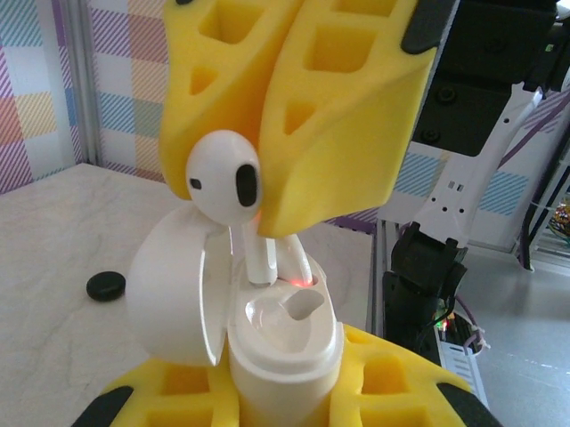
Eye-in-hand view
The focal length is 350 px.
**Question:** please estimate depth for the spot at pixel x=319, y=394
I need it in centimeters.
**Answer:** 5.9

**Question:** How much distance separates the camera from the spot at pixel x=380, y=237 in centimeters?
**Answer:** 72.4

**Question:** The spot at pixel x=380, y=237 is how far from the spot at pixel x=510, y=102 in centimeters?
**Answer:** 38.9

